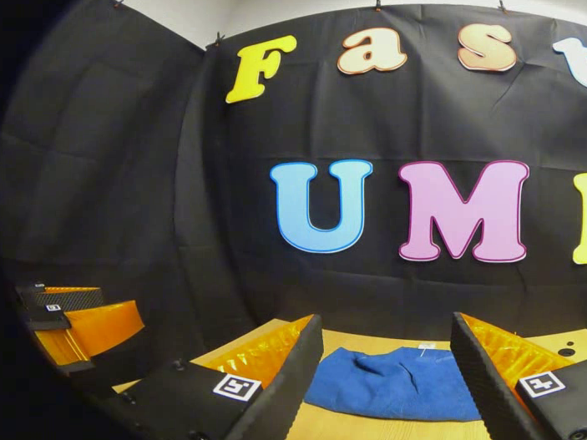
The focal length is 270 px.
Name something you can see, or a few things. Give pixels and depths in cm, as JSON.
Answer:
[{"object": "blue fabric garment", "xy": [393, 394], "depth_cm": 42.2}]

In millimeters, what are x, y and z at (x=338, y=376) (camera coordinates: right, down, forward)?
(69, 409, 512)

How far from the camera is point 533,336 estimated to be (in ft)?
1.58

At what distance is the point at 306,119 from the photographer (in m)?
0.79

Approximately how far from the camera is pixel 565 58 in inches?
13.87

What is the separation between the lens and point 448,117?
587 mm

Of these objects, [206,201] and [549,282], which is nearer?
[549,282]

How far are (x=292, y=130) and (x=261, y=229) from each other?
369 millimetres

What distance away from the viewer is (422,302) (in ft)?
2.16

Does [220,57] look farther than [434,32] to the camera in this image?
Yes

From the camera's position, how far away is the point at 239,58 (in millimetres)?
950

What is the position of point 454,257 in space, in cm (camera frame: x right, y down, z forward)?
(41.1, 12.0, 59.5)

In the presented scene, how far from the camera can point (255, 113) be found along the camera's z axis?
0.88 meters

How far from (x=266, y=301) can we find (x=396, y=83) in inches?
36.87

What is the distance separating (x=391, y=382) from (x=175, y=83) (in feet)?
4.32

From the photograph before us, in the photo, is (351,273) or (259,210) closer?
(351,273)

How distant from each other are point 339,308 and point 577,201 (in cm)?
80.2

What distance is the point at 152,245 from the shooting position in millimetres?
835
